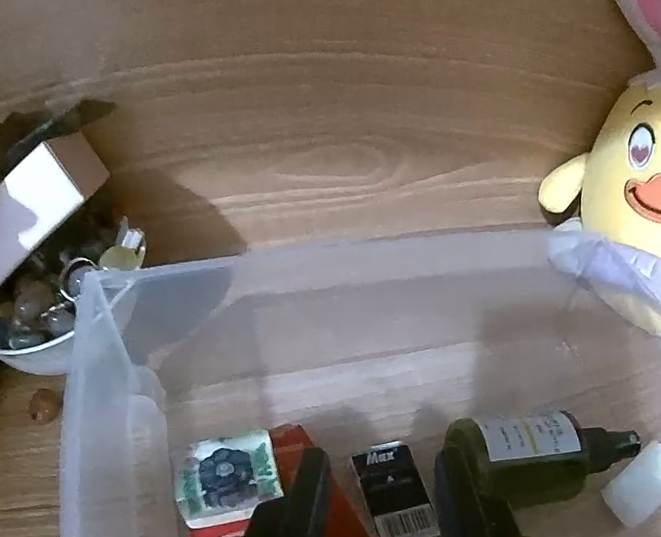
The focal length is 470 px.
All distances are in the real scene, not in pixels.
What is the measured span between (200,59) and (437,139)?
155 millimetres

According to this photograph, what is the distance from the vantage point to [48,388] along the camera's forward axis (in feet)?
0.699

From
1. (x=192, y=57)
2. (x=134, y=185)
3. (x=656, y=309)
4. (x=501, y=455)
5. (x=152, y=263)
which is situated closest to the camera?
(x=501, y=455)

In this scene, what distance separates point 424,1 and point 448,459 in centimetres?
23.7

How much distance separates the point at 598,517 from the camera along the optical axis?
170 mm

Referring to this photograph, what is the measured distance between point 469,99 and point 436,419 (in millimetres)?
197

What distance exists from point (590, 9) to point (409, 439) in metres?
0.294

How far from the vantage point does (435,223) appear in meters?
0.334

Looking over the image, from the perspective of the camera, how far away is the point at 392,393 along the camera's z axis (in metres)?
0.229

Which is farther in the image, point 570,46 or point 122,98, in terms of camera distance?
point 570,46

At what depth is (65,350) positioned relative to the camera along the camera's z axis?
0.184 meters

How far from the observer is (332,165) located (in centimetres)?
28.7

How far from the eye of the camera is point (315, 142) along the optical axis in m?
0.274

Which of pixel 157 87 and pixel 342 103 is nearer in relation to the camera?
pixel 157 87

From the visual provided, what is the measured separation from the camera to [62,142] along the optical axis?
7.36 inches

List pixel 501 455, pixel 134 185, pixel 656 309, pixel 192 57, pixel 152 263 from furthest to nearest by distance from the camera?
pixel 152 263 → pixel 134 185 → pixel 192 57 → pixel 656 309 → pixel 501 455

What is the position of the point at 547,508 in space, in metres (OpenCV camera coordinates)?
(0.097, 0.106, 0.174)

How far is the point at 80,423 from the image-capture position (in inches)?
4.82

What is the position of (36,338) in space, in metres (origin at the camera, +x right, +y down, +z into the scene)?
(-0.133, 0.025, 0.179)

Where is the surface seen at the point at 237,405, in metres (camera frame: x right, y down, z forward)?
(-0.046, 0.065, 0.218)

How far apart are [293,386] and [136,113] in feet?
0.556

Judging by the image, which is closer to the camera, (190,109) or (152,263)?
(190,109)

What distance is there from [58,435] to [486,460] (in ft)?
0.663
